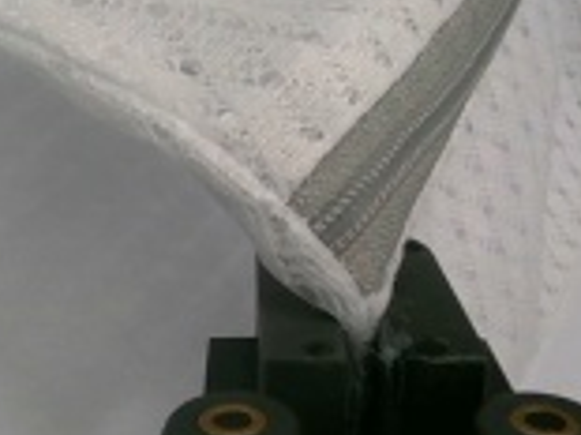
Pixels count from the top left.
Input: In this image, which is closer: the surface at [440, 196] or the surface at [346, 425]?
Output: The surface at [346, 425].
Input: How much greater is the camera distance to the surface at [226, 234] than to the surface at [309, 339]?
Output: 2.2 inches.
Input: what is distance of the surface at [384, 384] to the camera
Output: 3.2 inches.
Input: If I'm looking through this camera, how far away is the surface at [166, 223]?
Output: 5.4 inches.
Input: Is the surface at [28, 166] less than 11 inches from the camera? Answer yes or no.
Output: Yes.
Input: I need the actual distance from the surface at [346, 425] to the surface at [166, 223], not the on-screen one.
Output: 2.6 inches.
